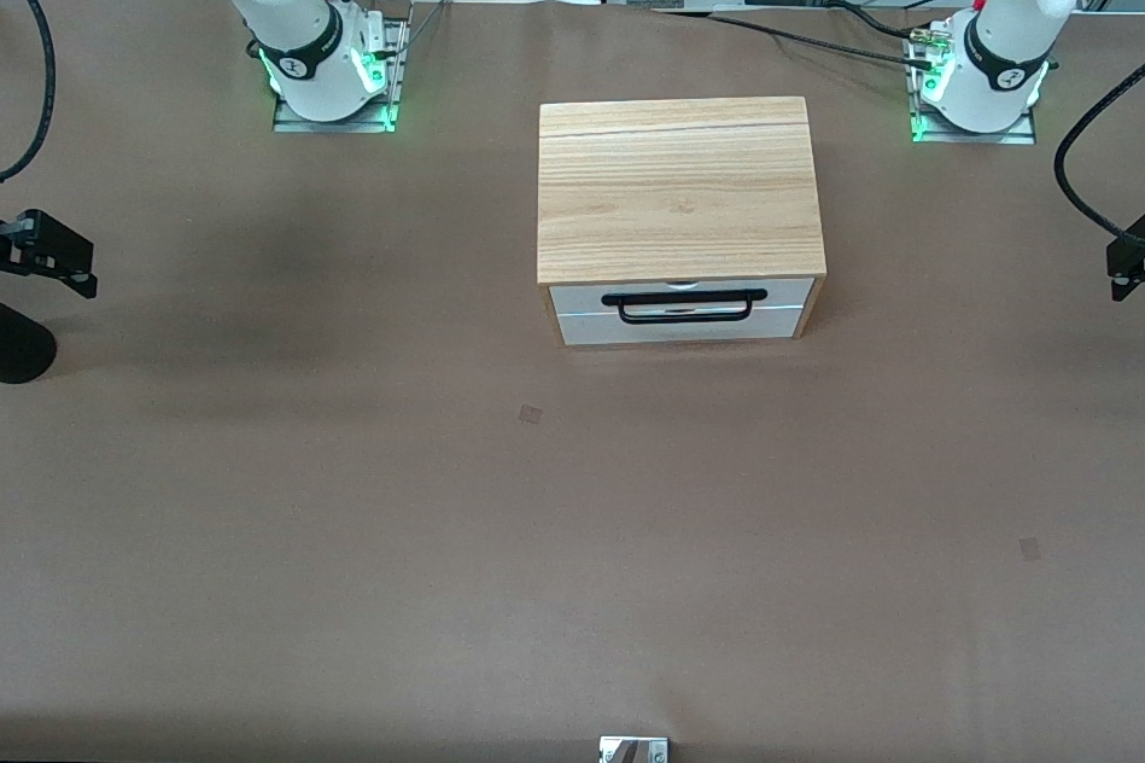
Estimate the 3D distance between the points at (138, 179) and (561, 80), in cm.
68.7
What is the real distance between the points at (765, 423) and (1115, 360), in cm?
51.5
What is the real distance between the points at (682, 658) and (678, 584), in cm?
9.2
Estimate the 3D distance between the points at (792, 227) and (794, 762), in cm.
65.5
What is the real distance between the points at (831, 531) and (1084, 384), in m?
0.429
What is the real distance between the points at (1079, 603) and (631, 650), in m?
0.585
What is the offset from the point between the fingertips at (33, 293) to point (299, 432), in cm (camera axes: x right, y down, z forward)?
5.0, 14.0, 41.5
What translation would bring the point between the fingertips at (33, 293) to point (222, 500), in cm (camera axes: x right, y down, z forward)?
-4.2, 23.0, 38.5
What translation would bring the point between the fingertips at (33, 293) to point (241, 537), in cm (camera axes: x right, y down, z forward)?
-0.7, 27.8, 36.8
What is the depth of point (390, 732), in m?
0.974
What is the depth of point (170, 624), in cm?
102.3
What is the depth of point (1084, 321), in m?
1.149
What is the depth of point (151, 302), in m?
1.170
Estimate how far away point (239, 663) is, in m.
1.001
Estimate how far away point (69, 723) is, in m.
0.980
